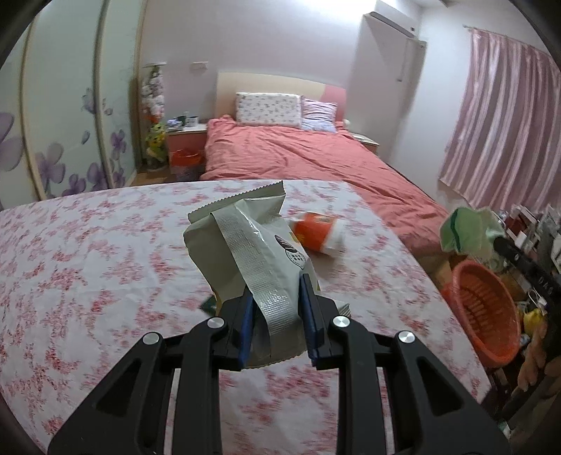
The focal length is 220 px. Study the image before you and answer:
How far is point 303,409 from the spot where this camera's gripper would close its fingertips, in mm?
141

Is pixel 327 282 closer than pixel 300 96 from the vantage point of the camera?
Yes

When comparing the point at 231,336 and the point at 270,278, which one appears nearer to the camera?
the point at 231,336

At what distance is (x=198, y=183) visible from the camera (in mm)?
443

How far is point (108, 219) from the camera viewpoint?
0.31 metres

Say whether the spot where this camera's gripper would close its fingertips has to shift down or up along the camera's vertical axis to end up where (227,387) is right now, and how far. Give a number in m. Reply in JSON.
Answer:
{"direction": "down", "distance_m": 0.116}

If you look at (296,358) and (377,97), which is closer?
(296,358)

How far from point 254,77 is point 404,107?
2.25 m

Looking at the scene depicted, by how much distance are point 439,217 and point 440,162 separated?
1764 millimetres

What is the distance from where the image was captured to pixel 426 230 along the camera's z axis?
898mm

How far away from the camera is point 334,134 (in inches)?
81.99

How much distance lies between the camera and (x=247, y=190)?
1.465ft

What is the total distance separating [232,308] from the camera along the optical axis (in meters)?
0.09

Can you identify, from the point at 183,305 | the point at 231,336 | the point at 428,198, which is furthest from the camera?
the point at 428,198

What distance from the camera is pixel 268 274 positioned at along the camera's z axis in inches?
4.22

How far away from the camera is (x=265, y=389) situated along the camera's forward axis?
0.16m

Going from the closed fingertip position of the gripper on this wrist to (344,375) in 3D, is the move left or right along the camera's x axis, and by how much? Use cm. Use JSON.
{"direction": "right", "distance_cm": 2.0}

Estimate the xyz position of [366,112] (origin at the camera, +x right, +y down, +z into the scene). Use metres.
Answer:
(1.175, -1.565, 2.454)

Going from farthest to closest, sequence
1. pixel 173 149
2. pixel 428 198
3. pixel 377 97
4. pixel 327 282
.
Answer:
1. pixel 377 97
2. pixel 173 149
3. pixel 428 198
4. pixel 327 282

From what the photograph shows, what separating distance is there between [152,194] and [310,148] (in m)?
1.45

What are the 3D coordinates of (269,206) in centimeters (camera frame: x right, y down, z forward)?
(-0.7, -1.6, 15.1)

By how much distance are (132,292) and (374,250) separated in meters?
0.38

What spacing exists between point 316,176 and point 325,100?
5.049ft

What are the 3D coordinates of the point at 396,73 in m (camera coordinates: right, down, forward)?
(1.631, -2.177, 2.111)

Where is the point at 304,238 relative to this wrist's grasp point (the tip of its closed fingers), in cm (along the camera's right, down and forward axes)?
(3.7, -2.0, 18.3)

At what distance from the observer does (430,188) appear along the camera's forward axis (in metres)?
2.38

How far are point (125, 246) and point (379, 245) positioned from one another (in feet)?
1.41
